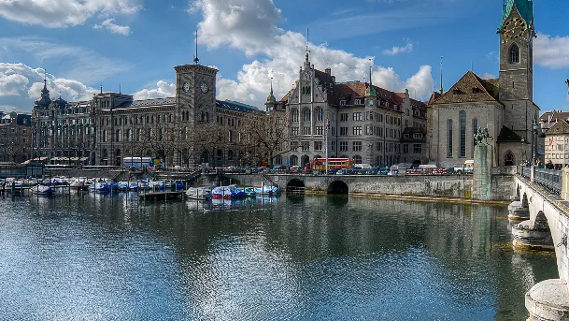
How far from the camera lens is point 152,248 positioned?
3223 cm

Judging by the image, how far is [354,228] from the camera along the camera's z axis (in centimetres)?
3737

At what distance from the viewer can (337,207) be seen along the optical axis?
172 feet

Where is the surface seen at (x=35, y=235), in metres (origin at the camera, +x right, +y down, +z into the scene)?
(-16.84, 5.18, 38.70)

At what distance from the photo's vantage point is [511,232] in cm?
3176

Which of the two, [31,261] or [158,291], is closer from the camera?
[158,291]

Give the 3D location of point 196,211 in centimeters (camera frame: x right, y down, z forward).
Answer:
(-832, 502, 5217)

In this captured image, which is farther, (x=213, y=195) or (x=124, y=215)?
(x=213, y=195)

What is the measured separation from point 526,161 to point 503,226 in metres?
30.4

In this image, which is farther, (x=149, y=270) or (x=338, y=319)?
(x=149, y=270)

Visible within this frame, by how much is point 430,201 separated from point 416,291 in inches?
1411

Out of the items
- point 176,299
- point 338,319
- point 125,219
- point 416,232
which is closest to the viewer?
point 338,319

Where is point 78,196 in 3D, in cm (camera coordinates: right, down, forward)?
(-2669, 467, 7272)

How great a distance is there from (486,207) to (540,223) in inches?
902

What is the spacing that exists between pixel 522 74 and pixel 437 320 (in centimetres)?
6290

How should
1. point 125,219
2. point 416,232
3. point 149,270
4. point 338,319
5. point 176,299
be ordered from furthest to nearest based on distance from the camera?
point 125,219 → point 416,232 → point 149,270 → point 176,299 → point 338,319

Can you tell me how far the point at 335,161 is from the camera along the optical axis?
72826 millimetres

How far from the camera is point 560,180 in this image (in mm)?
18509

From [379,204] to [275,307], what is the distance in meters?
36.2

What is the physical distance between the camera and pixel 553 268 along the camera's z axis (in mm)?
21515

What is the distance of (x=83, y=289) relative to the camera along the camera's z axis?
23132 millimetres

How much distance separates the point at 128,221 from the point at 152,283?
2249 centimetres

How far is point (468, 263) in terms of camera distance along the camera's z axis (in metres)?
24.2
